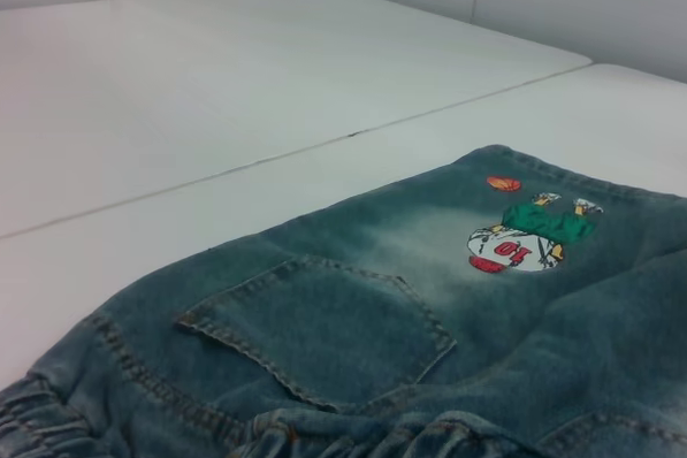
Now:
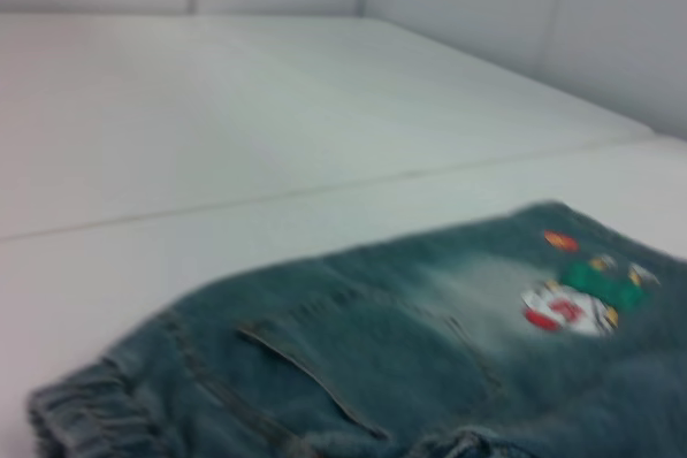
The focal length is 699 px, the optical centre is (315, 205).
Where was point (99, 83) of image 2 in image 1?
[19, 83]
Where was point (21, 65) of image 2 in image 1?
out of view
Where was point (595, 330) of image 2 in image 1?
[542, 268]
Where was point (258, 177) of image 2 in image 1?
[192, 160]
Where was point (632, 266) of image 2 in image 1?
[576, 200]
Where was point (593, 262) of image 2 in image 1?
[536, 201]
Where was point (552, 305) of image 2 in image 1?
[498, 249]
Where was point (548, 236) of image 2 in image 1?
[491, 181]
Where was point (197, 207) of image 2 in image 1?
[129, 199]
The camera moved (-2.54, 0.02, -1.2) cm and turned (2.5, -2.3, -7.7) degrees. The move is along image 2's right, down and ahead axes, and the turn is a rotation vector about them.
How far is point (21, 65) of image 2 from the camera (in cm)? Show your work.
In image 1: out of view, so can't triangulate
Estimated depth ≈ 76.6 cm
